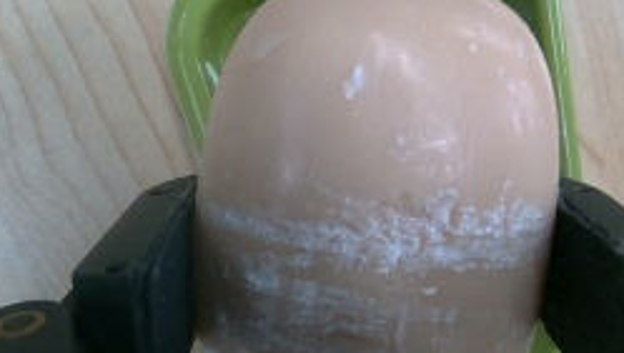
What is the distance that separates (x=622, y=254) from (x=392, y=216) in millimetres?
31

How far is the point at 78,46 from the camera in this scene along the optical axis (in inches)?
5.97

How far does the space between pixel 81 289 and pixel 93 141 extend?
0.336ft

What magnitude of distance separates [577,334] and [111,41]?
134 mm

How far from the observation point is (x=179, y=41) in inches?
4.60

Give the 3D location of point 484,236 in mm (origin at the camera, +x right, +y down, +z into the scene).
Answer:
(23, 8, 70)

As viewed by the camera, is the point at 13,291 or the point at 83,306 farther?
the point at 13,291

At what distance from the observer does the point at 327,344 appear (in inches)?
2.76

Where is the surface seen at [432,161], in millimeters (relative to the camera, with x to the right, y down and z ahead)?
(15, -2, 66)

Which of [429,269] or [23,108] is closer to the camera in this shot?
[429,269]

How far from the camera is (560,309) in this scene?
0.268 feet

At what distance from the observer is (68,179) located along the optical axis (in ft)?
0.521

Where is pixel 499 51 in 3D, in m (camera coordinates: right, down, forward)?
(0.024, -0.016, 0.069)

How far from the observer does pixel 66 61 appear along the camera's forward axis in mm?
152

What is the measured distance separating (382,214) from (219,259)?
0.079ft

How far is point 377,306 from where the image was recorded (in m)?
0.068

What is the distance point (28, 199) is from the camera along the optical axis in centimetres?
15.8

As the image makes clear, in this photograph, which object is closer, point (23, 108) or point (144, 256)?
point (144, 256)

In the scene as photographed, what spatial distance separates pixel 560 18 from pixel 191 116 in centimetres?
8.5

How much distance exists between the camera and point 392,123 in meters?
0.065

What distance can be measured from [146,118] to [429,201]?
112mm
